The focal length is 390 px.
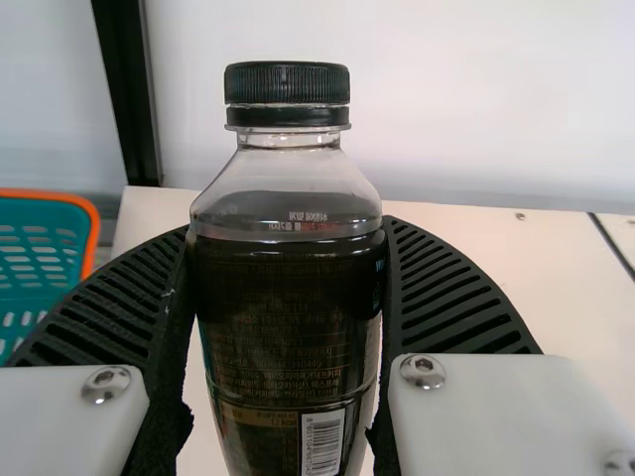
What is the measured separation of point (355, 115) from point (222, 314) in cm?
44.6

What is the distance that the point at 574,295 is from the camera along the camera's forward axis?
56.0 cm

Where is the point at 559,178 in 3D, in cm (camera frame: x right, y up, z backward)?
(40.7, 8.9, -64.8)

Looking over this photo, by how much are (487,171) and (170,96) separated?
0.479m

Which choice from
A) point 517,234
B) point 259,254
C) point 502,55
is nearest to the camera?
point 259,254

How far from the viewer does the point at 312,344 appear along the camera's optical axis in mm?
104

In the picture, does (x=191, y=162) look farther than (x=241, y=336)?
Yes

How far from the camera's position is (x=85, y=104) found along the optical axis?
44.6 centimetres

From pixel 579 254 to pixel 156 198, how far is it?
25.09 inches

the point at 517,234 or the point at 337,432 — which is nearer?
the point at 337,432

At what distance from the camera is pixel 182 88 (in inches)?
17.58

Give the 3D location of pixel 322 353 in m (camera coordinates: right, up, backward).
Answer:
(0.001, -0.033, -0.106)

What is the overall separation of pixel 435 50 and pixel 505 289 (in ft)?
1.087

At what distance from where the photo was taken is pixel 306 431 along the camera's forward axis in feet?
0.368

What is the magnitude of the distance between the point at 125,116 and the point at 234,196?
0.374 m

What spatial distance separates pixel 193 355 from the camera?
1.287ft

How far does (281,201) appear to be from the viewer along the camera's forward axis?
0.102m

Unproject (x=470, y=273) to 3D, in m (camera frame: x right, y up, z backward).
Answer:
(0.040, -0.011, -0.100)

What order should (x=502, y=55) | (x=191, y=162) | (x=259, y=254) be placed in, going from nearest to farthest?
(x=259, y=254)
(x=502, y=55)
(x=191, y=162)

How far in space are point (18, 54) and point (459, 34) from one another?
1.552 ft

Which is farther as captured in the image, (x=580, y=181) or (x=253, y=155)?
(x=580, y=181)

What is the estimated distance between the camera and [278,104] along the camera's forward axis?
0.330 ft

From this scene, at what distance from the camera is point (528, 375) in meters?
0.067
